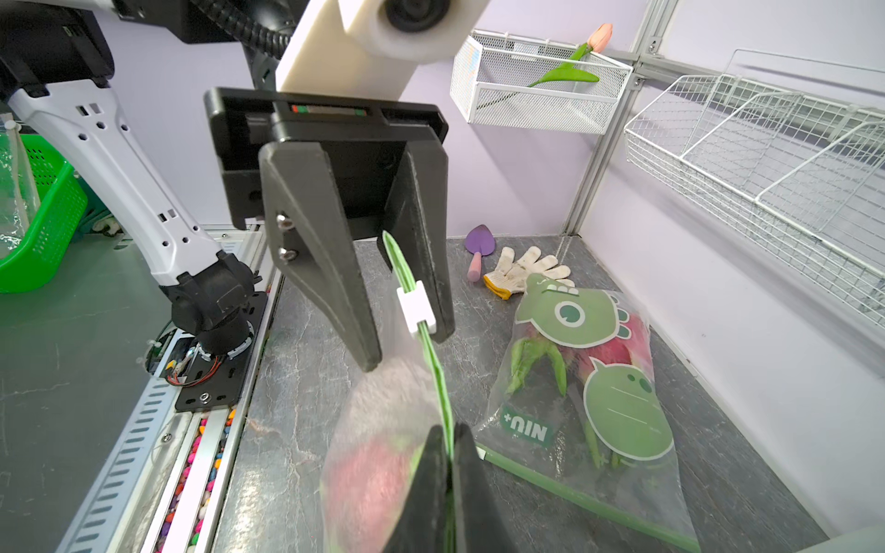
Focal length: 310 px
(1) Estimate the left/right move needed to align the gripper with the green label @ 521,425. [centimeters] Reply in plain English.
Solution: The horizontal offset in the image from the tool tip to the green label @ 521,425 is 9.6 cm to the right.
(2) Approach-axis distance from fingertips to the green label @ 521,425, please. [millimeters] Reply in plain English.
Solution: Along the gripper's pointing direction, the green label @ 521,425 lies ahead of the fingertips by 212 mm.
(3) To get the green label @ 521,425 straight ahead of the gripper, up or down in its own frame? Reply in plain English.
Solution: In gripper coordinates, pointing straight at the green label @ 521,425 requires the gripper to move down.
